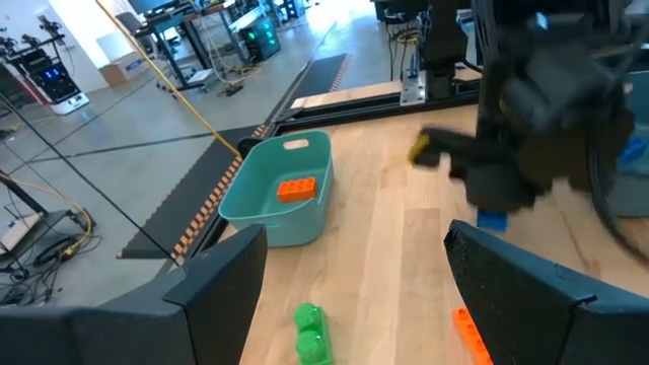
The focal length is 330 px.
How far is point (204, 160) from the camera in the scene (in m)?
2.810

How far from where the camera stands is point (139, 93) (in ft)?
17.202

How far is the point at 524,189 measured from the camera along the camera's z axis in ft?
0.914

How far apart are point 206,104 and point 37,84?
322.6cm

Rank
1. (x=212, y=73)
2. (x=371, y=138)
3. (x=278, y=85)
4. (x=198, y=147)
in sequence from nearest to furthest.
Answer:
(x=371, y=138), (x=198, y=147), (x=278, y=85), (x=212, y=73)

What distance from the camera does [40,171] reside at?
3720 mm

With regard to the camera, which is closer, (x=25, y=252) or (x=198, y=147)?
(x=25, y=252)

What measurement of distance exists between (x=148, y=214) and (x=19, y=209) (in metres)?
1.270

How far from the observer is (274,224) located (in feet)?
1.432

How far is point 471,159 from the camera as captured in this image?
300mm

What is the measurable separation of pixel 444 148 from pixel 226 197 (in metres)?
0.315

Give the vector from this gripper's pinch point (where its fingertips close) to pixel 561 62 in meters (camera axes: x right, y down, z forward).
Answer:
(0.129, -0.092, 0.083)

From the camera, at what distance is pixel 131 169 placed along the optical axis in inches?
122.81

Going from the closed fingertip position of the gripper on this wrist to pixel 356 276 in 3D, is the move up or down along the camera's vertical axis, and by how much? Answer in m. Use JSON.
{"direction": "down", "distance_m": 0.094}

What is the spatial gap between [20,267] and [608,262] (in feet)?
10.123

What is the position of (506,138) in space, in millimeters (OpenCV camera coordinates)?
(153, -40, 278)

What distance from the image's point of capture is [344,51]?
13.364ft

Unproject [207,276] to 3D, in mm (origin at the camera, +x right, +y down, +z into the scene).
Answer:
(-25, 19, 69)

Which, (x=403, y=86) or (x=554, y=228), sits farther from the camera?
(x=403, y=86)

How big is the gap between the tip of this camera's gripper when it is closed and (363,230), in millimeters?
361

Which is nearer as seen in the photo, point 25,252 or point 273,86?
point 25,252

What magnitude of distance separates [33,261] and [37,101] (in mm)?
4349

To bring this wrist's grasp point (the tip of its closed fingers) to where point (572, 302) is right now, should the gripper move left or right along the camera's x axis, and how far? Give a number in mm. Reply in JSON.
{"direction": "right", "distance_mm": 34}

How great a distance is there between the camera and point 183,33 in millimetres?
4779

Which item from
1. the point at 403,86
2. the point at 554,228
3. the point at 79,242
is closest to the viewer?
the point at 554,228

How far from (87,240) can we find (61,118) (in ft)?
13.555

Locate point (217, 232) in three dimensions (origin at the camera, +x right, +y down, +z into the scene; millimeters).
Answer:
(-181, 78, 542)
